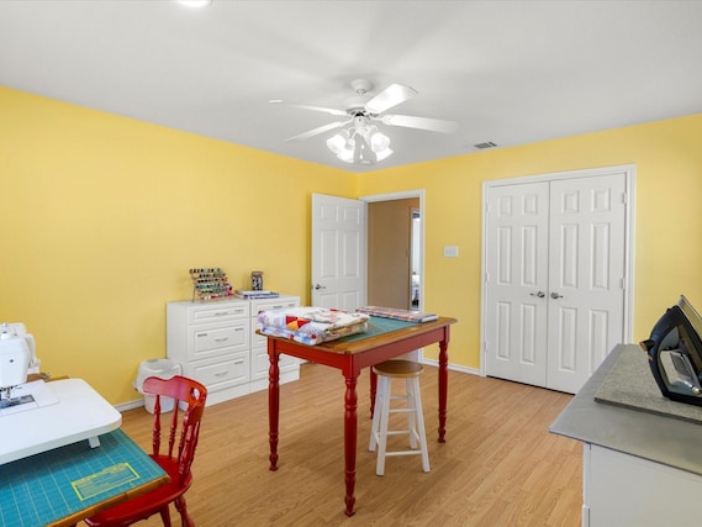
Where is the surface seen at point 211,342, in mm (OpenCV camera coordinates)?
(-1240, 703, 3497)

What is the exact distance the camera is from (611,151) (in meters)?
3.45

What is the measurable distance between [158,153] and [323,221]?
1.97m

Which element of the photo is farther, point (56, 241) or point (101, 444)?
point (56, 241)

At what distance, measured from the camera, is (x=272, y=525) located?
1.95 meters

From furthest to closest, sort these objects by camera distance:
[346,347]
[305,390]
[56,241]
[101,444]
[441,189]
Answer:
[441,189] > [305,390] > [56,241] > [346,347] > [101,444]

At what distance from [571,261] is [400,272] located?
332 centimetres

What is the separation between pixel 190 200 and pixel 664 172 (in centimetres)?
417

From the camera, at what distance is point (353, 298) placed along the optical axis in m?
5.25

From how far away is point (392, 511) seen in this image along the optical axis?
80.8 inches

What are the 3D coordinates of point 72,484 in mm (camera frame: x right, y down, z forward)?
(-727, 576, 1030)

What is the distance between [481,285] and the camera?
14.0ft

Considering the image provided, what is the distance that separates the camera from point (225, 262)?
4.02 m

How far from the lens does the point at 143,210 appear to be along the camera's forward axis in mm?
3433

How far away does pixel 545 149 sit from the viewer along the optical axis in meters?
3.80

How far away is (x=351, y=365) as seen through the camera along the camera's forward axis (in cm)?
197

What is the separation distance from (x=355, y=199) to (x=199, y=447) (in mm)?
3626

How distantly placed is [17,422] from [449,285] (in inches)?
156

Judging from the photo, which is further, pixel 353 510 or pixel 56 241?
pixel 56 241

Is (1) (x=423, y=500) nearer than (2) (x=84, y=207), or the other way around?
(1) (x=423, y=500)

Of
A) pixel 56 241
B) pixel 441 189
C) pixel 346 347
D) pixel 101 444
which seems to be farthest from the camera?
pixel 441 189

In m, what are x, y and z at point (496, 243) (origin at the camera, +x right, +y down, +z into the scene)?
(1.56, -0.21, 4.15)

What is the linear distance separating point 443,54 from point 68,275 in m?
3.10
